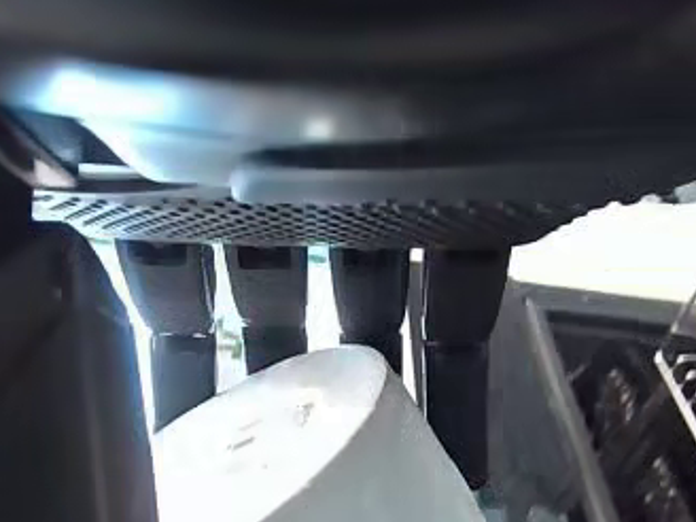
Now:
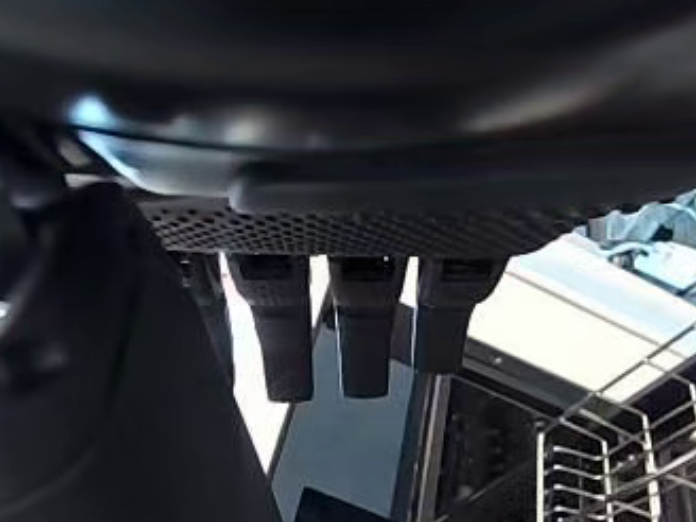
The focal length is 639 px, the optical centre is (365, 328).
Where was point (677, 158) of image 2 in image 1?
on the gripper
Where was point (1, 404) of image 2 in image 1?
on the gripper
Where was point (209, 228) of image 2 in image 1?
on the gripper
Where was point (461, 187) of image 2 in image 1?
on the gripper
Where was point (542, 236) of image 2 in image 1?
on the gripper
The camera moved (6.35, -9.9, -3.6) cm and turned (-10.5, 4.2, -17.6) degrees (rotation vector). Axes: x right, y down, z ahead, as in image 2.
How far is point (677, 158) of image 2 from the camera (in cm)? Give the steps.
Match in image 1: it moves with the camera, so can't triangulate
Estimated depth ≈ 6.3 cm
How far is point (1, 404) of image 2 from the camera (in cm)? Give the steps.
Match in image 1: it moves with the camera, so can't triangulate
Estimated depth ≈ 4.8 cm
